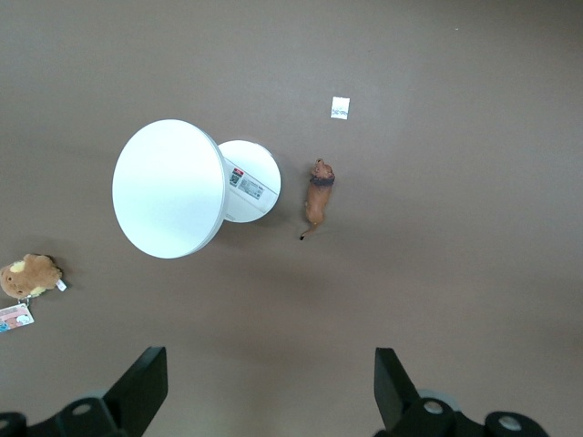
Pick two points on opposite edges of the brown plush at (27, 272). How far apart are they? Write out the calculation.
Actual span ≈ 5.8 cm
Opposite edges: (21, 260), (39, 294)
Apparent span = √((39 − 21)² + (294 − 260)²) = 38 px
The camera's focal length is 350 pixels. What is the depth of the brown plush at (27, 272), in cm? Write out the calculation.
Distance = focal length × actual span / apparent span = 350 × 5.8 / 38 = 53.4 cm
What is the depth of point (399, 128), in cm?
51.9
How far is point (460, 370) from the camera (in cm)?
60.2
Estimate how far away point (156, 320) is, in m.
0.582
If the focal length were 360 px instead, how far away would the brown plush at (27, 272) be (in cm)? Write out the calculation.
Distance = focal length × actual span / apparent span = 360 × 5.8 / 38 = 54.9 cm
